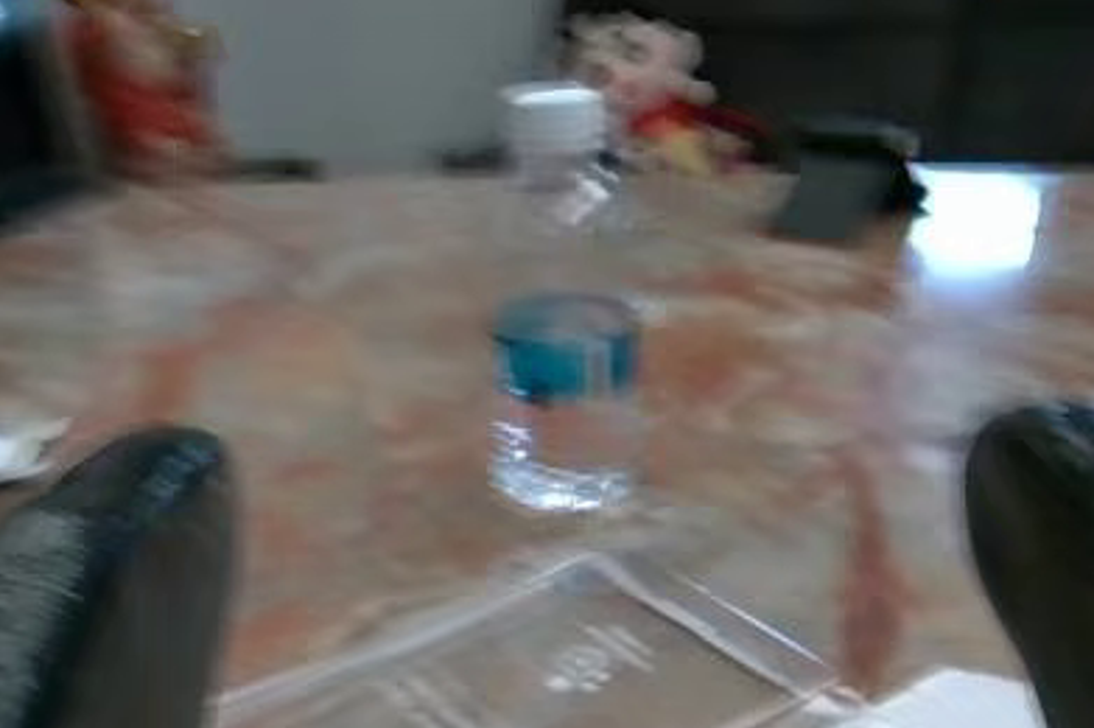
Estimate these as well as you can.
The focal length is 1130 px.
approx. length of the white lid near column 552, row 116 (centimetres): 3.0
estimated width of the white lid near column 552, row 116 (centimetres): 2.1
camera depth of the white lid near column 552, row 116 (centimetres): 33.2
